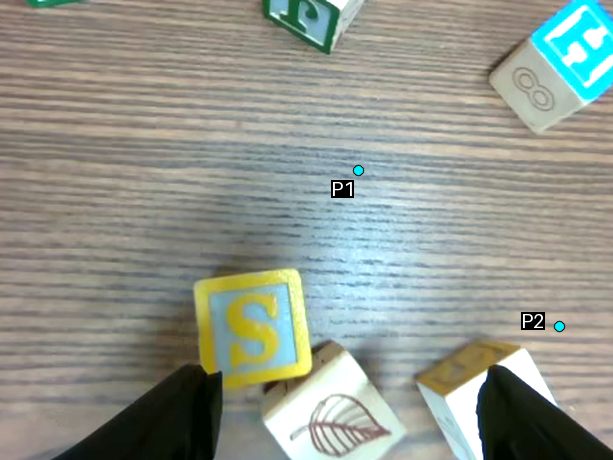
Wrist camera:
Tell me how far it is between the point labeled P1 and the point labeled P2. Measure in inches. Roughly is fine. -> ~4 in.
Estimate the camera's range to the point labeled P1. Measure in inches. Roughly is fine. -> ~7 in.
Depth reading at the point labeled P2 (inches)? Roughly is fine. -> ~6 in.
